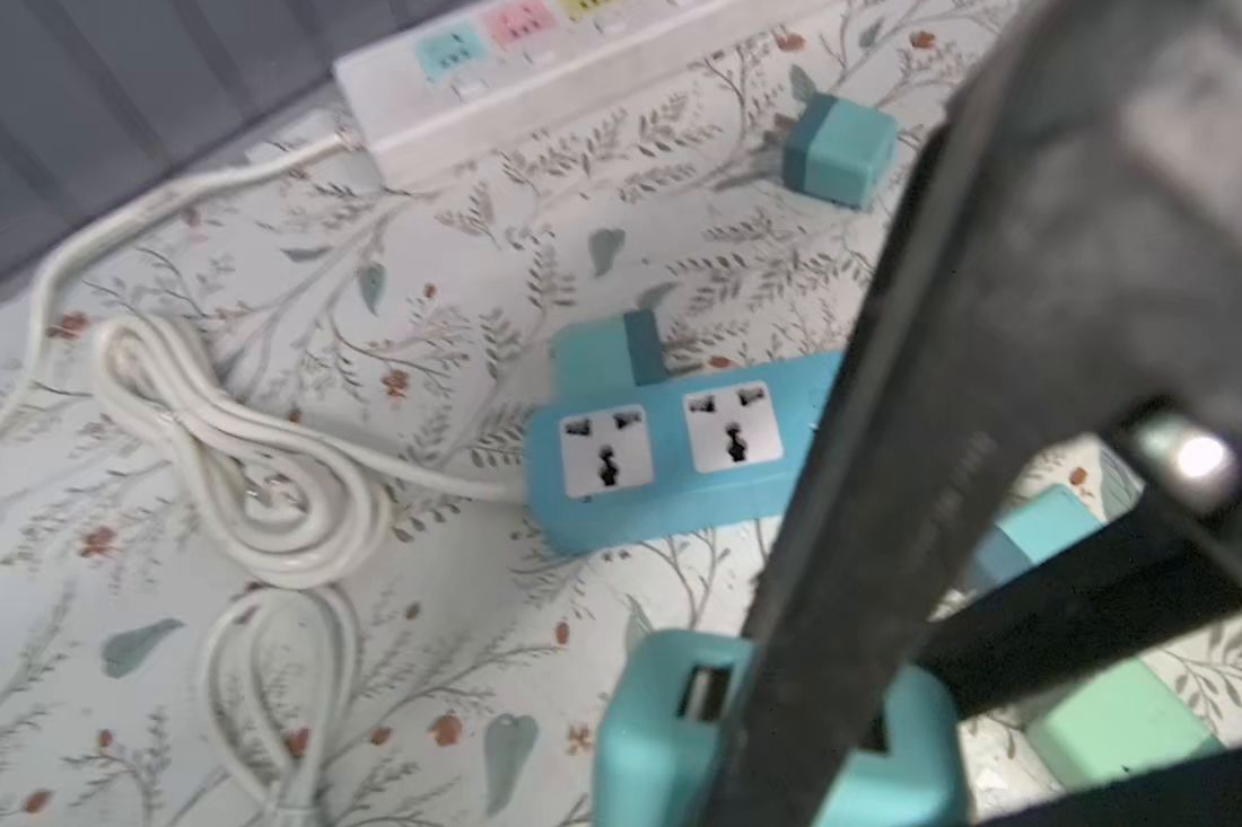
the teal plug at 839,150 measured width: 5 cm
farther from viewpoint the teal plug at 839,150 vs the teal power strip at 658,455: the teal plug
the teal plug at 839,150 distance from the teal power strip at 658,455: 17 cm
